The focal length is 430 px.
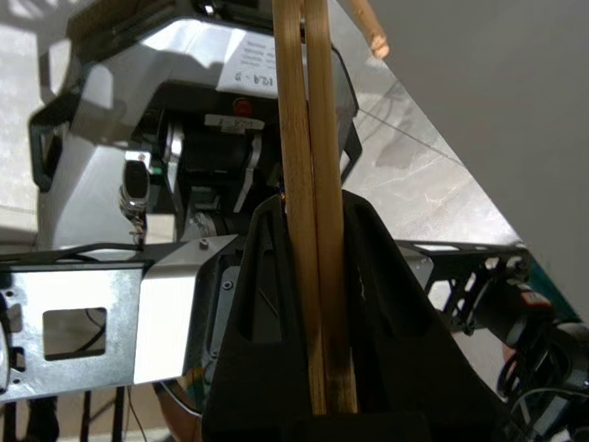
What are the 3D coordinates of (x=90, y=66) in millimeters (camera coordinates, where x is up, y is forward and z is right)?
(206, 563, -273)

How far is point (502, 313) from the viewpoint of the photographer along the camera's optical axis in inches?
23.27

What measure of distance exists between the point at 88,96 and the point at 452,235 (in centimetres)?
134.1

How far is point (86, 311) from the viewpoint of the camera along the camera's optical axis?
1.305 feet

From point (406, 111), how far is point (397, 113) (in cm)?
2.8

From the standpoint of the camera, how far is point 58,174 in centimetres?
66.6

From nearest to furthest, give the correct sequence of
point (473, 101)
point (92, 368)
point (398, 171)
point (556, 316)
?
point (473, 101) → point (92, 368) → point (556, 316) → point (398, 171)

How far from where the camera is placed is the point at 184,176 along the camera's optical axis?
0.777 meters

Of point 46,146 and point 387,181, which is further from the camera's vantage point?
point 387,181

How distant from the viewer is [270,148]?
2.619 feet

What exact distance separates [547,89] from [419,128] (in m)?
1.008

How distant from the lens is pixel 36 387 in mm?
392

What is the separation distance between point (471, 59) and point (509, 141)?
5.0 centimetres

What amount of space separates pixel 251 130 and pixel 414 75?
0.490m

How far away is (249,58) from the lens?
23.49 inches

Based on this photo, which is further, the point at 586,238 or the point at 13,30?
the point at 13,30

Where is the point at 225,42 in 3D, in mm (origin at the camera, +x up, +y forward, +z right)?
(239, 573, -93)

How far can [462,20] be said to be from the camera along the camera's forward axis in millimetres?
224

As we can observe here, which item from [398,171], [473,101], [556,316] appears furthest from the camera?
[398,171]

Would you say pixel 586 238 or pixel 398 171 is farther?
pixel 398 171

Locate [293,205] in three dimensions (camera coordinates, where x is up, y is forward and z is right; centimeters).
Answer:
(0.4, 10.5, 0.0)

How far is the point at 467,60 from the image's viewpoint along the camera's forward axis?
21.8cm

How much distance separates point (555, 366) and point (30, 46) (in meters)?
0.925
